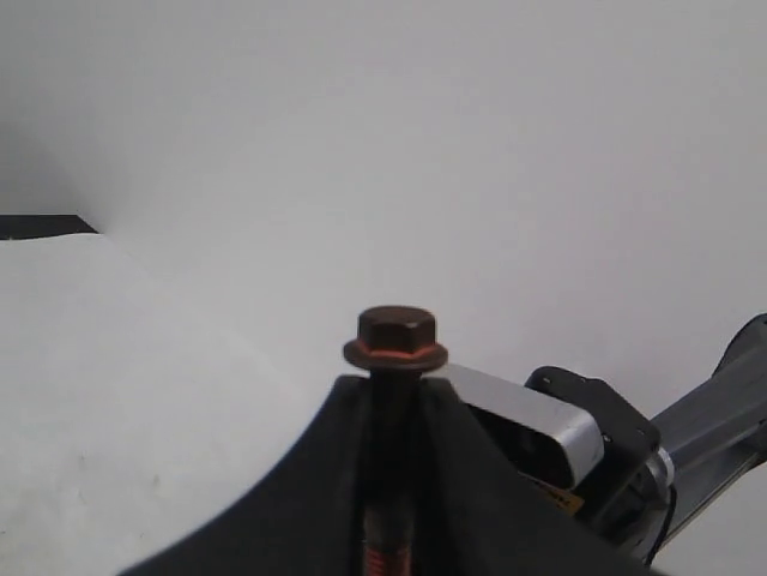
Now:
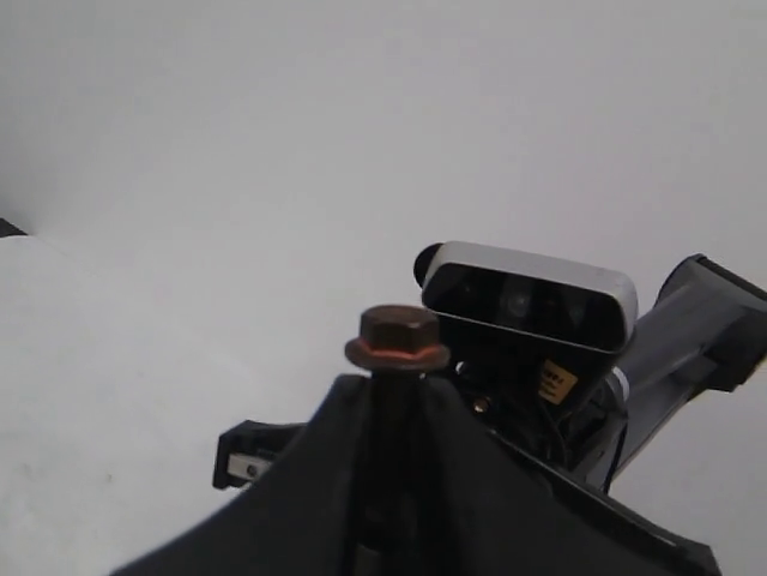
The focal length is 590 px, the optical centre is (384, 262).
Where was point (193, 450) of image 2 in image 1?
[237, 458]
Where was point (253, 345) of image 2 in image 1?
[300, 358]
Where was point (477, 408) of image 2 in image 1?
moved
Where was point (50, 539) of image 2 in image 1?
[98, 532]
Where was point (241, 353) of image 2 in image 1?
[287, 365]
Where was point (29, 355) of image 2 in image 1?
[91, 349]
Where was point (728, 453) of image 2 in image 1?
out of view
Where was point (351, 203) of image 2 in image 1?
[410, 226]
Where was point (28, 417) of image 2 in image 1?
[85, 409]
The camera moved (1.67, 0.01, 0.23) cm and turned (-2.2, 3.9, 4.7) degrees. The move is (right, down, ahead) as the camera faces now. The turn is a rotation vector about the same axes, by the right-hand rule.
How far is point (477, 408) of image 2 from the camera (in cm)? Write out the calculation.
Match in image 1: it moved, so can't triangulate
Estimated depth ≈ 20.3 cm
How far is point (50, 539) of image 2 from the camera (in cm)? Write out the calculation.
Match in image 1: (98, 532)
Lens distortion: small
Without the rotation = (98, 532) rotated by (2.2, -3.9, -4.7) degrees = (75, 538)
Shift in x = 75 - 50 = 25 px
Pixels from centre = 75 - 384 = -309 px
Depth = (focal length * move right - pixels from centre * move ahead) / shift = (590 * 1.67 - (-309) * 0.23) / 25 = (985.3 - (-71.07)) / 25 = 1056.37 / 25 = 42.3 cm
